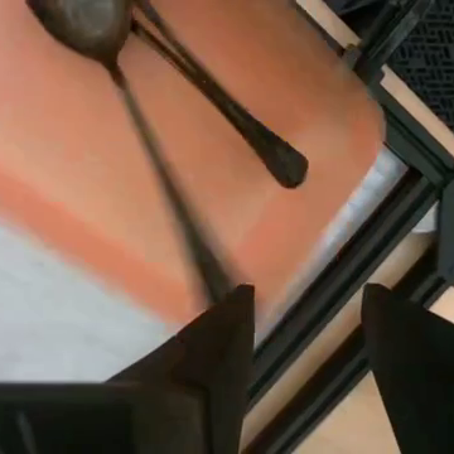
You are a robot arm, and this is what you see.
[request] For alignment with the dark spoon at (85, 23), how should the TCP move across and up or down in its own frame? Use m. No need to be exact. Positive means left and down.
[reply] 0.09, -0.08
[request] How far forward is the dark spoon at (85, 23), measured from the fingertips along where the gripper points? Use m. No need to be exact.
[reply] 0.11
